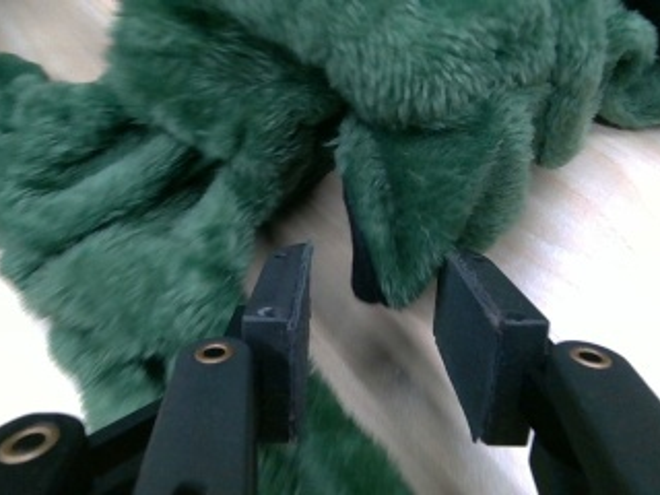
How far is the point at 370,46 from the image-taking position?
96 mm

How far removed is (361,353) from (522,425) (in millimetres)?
57

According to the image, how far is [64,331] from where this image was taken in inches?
4.68

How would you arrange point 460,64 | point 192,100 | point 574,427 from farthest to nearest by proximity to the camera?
point 192,100
point 460,64
point 574,427

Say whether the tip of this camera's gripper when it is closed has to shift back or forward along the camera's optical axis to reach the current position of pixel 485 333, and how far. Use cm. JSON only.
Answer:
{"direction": "back", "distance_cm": 4.0}

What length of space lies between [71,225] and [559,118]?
13.3 centimetres

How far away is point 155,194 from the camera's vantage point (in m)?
0.128

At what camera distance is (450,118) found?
0.327ft

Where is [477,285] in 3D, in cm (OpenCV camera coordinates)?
(2.6, 0.7, 7.9)

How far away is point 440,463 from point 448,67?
9.2cm

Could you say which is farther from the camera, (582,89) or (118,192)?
(118,192)

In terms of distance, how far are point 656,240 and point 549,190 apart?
32 millimetres

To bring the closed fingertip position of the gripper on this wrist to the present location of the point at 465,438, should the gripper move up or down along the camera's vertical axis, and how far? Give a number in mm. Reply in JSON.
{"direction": "down", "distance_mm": 41}

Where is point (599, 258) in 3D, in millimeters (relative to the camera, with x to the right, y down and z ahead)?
(77, 3, 128)

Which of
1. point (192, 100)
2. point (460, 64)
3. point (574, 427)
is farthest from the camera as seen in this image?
point (192, 100)

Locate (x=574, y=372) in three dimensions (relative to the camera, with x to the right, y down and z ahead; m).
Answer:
(0.034, 0.017, 0.062)

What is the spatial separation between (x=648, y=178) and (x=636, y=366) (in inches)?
2.38

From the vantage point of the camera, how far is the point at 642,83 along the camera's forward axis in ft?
0.446

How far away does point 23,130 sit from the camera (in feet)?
0.444

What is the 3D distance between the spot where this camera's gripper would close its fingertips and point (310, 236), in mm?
38

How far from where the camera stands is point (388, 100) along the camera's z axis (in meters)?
0.098

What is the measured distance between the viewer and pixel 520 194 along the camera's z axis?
0.114m

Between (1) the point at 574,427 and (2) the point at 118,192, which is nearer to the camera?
(1) the point at 574,427

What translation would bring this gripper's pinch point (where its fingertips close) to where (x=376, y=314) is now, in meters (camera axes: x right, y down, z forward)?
(0.005, 0.013, 0.017)

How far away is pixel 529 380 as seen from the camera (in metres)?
0.068

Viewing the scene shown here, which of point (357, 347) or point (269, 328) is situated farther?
point (357, 347)

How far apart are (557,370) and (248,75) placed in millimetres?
95
